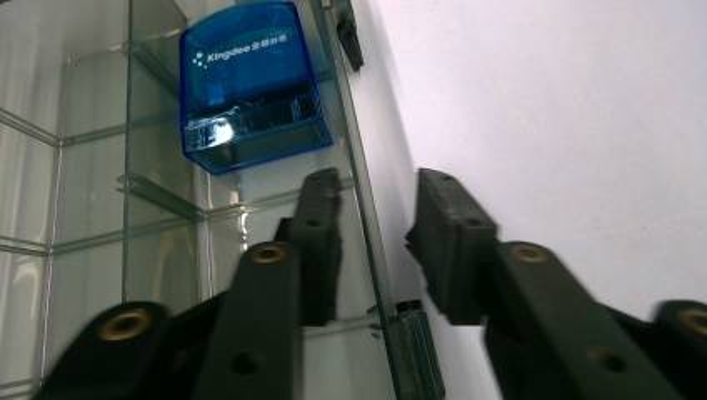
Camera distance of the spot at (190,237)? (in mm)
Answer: Approximately 128 mm.
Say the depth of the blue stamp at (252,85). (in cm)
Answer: Approximately 12.7 cm.
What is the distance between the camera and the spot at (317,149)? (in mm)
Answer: Approximately 139 mm.
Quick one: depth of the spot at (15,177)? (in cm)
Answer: Approximately 14.4 cm.
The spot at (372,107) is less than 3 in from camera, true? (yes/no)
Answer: No.
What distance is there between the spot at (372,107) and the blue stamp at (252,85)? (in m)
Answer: Approximately 0.046 m.
